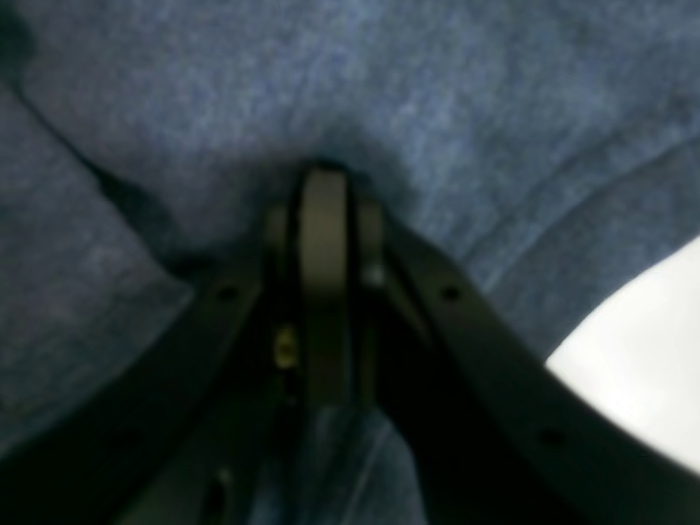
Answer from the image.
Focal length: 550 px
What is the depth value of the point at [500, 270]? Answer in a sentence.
In camera coordinates, the point at [500, 270] has a depth of 0.120 m.
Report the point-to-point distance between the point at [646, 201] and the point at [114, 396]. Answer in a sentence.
From the point at [646, 201] to the point at [114, 396] it is 0.125 m.
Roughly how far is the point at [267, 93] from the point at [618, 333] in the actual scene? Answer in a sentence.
The straight-line distance between the point at [267, 93] and the point at [618, 333] is 0.110 m.
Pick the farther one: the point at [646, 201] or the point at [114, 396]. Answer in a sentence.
Of the point at [646, 201] and the point at [114, 396], the more remote from the camera is the point at [646, 201].
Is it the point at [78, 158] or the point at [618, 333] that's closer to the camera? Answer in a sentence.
Of the point at [78, 158] and the point at [618, 333], the shallower in depth is the point at [78, 158].
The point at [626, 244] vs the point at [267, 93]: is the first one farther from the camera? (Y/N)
Y.
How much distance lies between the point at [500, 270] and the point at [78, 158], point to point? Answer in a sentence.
The segment joining the point at [500, 270] and the point at [78, 158] has a length of 0.087 m.
